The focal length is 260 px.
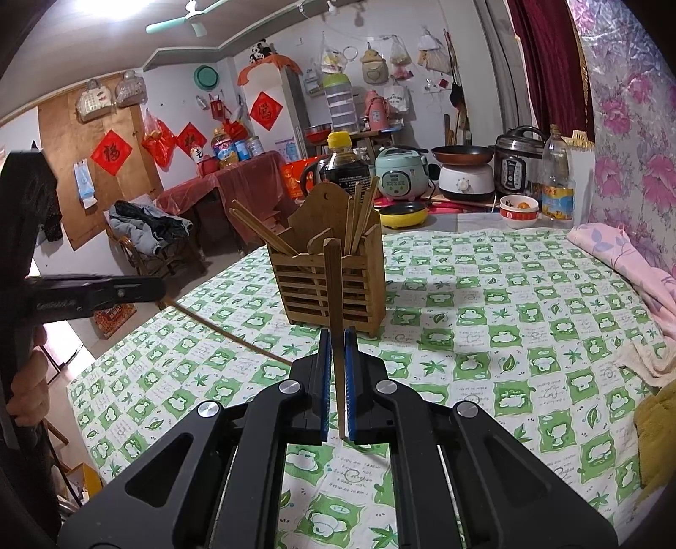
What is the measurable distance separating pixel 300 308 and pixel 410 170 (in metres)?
0.764

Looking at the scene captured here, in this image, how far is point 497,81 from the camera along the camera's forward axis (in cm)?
141.4

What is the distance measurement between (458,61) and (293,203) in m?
2.018

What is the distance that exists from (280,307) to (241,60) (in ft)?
11.138

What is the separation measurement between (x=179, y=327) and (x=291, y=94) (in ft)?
8.409

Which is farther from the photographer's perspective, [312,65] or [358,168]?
[312,65]

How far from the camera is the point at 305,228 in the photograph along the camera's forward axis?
382 millimetres

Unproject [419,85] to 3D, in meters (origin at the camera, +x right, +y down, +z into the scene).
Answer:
(0.742, -1.700, 1.868)

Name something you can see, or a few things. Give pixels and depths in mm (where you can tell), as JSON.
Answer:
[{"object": "soy sauce bottle", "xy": [343, 169], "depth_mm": 342}, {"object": "stick", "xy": [228, 334]}]

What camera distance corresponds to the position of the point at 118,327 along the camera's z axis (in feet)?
5.076

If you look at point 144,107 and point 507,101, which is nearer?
point 507,101

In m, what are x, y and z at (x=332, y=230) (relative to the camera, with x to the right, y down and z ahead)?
(-0.008, -0.056, 0.364)

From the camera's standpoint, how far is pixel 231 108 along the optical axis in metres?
2.566

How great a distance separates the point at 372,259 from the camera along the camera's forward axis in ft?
1.032

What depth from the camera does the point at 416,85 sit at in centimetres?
187.5

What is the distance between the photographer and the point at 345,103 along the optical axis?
1.934 metres

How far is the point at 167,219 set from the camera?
5.306 ft

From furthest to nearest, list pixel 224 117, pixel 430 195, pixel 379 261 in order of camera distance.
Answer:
pixel 224 117
pixel 430 195
pixel 379 261
